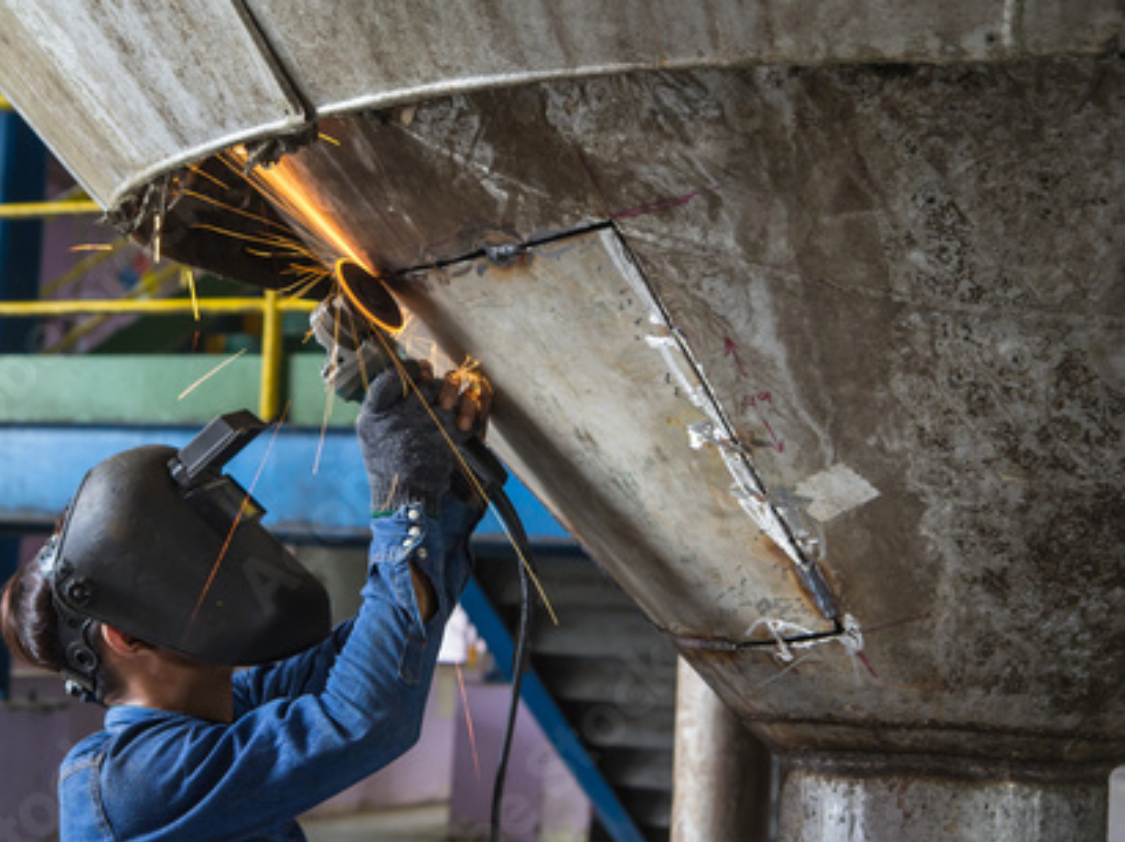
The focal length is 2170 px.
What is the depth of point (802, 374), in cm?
198.7
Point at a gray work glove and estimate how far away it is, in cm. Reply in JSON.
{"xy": [407, 440], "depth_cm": 221.8}
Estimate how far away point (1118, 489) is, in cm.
201.3
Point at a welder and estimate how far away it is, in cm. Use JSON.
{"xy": [240, 654], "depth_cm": 240.7}
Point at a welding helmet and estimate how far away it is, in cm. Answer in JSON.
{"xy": [179, 560], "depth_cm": 237.9}
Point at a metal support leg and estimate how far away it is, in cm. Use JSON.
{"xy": [939, 835], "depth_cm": 234.4}
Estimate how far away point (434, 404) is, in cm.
222.4
